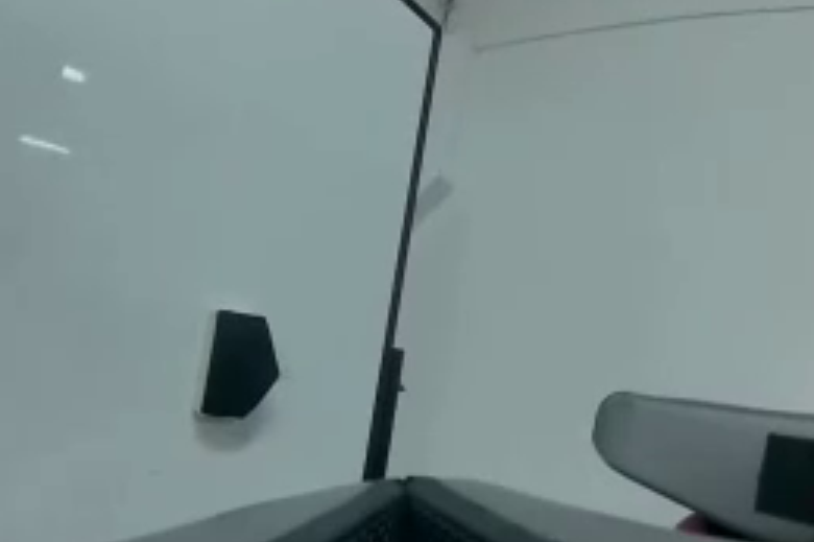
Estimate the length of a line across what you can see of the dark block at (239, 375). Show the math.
Physical span ~ 10.9 cm
Opposite edges: (233, 417), (250, 315)
Apparent span = sqrt((250 - 233)**2 + (417 - 315)**2) = 103 px
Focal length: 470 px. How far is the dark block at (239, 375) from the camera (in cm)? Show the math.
Depth = focal length * physical span / apparent span = 470 * 10.9 / 103 = 49.7 cm
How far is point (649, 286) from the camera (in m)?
1.090
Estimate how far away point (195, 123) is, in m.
0.467
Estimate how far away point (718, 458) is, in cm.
8.5
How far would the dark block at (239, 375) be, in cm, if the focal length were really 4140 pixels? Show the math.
Depth = focal length * physical span / apparent span = 4140 * 10.9 / 103 = 438.1 cm
